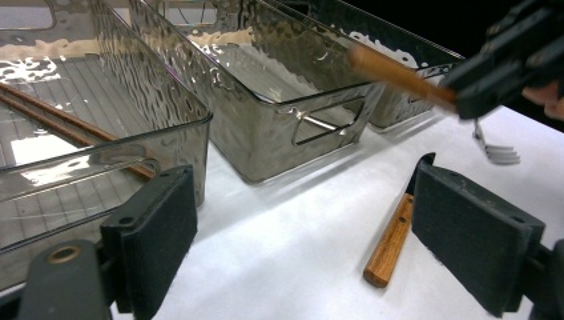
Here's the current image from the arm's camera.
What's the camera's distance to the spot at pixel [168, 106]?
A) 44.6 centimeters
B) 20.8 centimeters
B)

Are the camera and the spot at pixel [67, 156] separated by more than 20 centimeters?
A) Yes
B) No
B)

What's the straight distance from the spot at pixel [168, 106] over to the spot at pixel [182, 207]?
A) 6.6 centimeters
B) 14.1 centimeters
B)

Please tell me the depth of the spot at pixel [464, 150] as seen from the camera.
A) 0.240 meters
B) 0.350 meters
B)

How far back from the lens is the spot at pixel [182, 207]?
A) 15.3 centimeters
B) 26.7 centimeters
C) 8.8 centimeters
C)

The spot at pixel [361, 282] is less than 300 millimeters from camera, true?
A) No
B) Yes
B)

